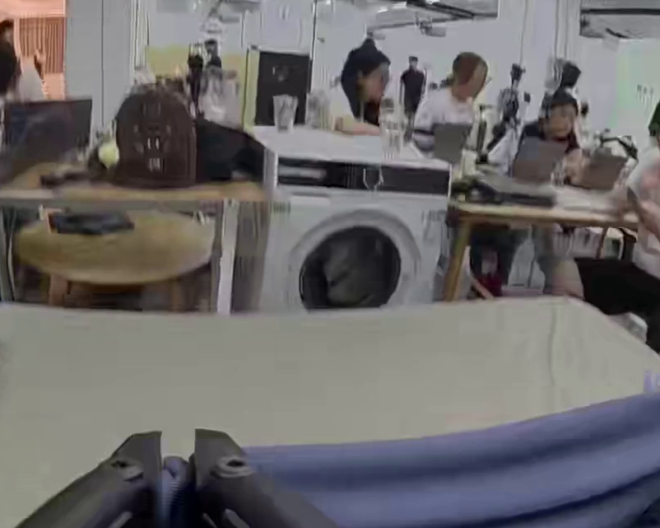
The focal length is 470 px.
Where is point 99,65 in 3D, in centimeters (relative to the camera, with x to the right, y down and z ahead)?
(-269.9, -247.2, 489.1)

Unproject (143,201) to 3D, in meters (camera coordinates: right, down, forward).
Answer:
(-0.478, -0.163, 1.137)

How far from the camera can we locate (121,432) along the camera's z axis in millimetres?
586

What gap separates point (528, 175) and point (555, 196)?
0.17m

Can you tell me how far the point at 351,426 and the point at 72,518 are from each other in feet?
2.25

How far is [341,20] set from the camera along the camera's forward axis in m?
7.17

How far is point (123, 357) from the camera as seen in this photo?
0.75m

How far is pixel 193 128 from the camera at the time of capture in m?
1.21

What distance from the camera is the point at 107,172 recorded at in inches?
46.13

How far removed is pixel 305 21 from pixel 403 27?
1636 mm

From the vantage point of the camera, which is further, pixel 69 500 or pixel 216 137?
pixel 216 137

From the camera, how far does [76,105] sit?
50.86 inches

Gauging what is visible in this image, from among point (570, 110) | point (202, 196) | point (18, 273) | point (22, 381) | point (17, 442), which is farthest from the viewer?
point (570, 110)

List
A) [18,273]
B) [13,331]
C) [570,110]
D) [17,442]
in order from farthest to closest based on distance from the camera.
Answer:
1. [570,110]
2. [18,273]
3. [13,331]
4. [17,442]

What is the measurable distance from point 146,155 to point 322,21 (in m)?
6.89

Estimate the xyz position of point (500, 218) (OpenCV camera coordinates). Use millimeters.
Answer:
(582, -139, 1547)

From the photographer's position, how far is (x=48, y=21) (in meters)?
4.44

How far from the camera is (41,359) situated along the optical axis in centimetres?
67.5

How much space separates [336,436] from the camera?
68.7cm

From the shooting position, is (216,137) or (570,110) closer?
(216,137)

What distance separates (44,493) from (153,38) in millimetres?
7206

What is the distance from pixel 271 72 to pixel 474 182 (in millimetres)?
5459

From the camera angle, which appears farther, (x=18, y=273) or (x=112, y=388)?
(x=18, y=273)
